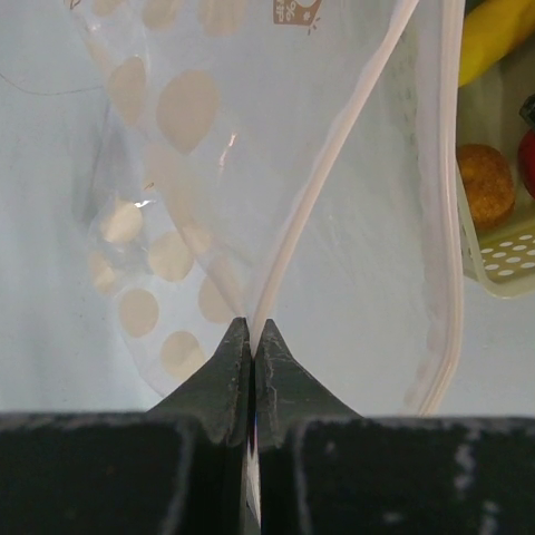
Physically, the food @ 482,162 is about 5.0cm in length.
